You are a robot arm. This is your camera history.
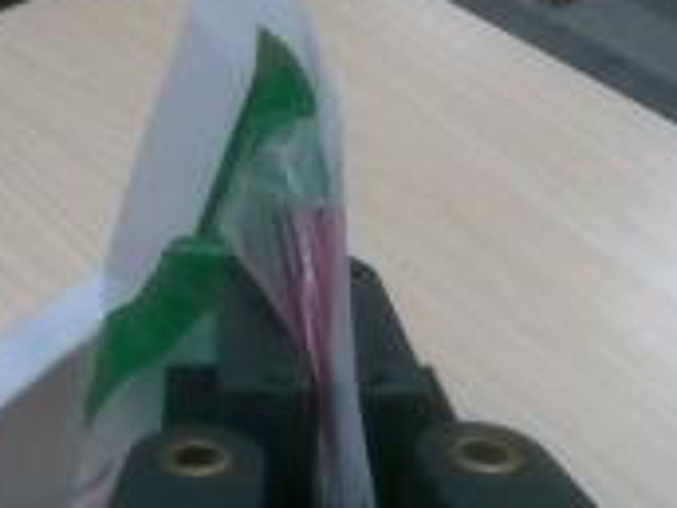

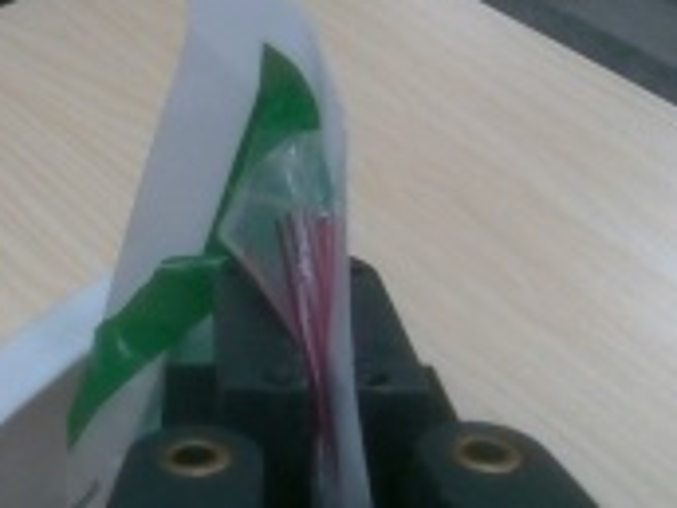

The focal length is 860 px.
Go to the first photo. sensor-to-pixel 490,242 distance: 417 mm
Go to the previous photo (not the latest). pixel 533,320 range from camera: 388 mm
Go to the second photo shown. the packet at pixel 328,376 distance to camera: 83 mm
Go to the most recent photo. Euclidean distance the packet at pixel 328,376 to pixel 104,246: 309 mm
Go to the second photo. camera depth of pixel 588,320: 385 mm
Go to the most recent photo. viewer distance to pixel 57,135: 418 mm
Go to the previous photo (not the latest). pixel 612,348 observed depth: 385 mm
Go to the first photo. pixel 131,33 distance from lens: 494 mm
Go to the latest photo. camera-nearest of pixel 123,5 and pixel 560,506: pixel 560,506
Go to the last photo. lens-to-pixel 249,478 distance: 67 mm
